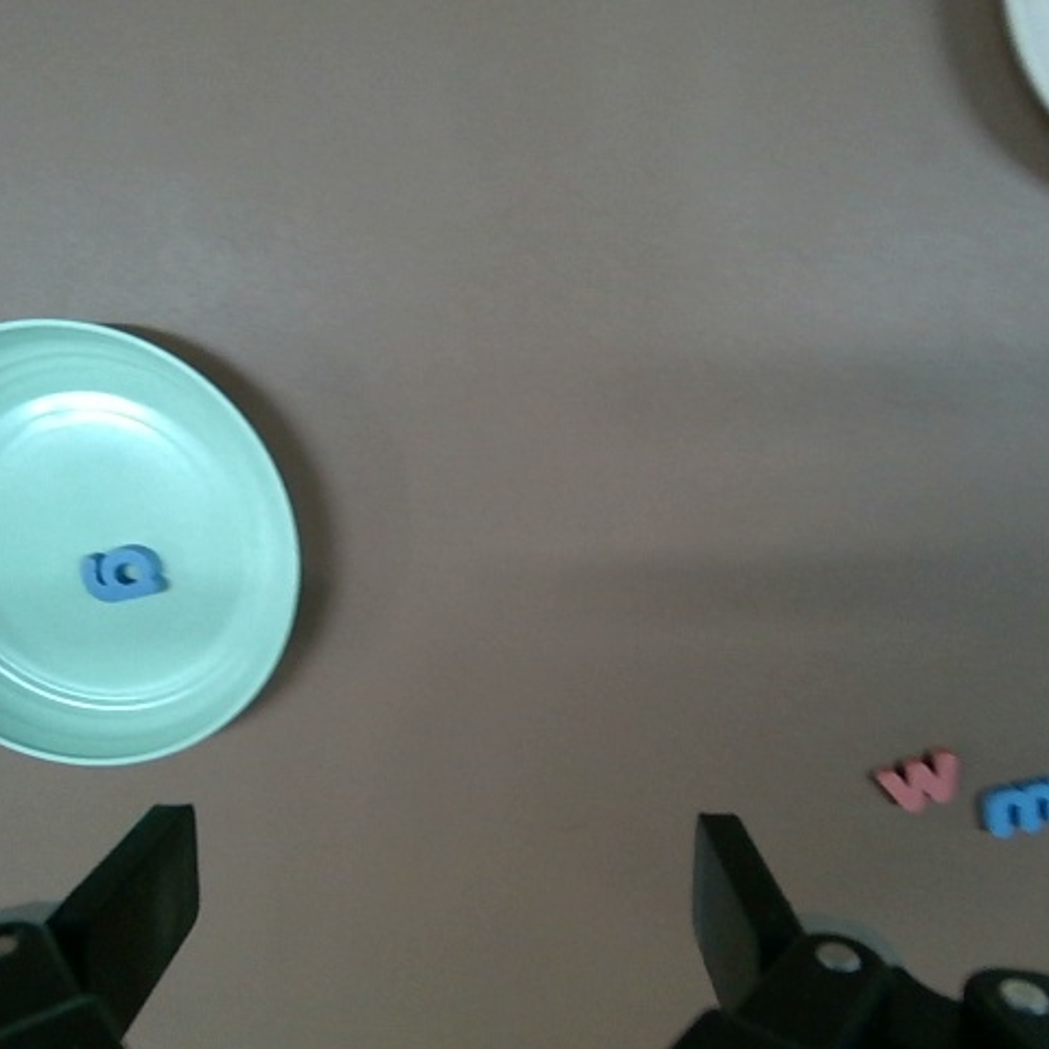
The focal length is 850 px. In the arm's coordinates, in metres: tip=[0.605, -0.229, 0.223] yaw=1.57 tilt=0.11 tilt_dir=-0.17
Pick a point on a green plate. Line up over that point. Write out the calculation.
Green plate: pixel (49, 460)
Where the gripper would land: (487, 574)
Error right in the image ≈ -0.196 m
Error up in the image ≈ 0.057 m
Image right, in the arm's axes = (cos(yaw), sin(yaw)) = (cos(1.57), sin(1.57)) = (0.001, 1.000)
Image up, in the arm's axes = (-sin(yaw), cos(yaw)) = (-1.000, 0.001)
Move = error right * image right + error up * image up = -0.196 * (0.001, 1.000) + 0.057 * (-1.000, 0.001) = (-0.057, -0.196) m
Target = tip + move = (0.605, -0.229) + (-0.057, -0.196) = (0.548, -0.425) m
Distance to move = sqrt((-0.057)^2 + (-0.196)^2) = 0.204 m
Lined up before moving (within 0.02 m)? 0.204 >= 0.02, so no
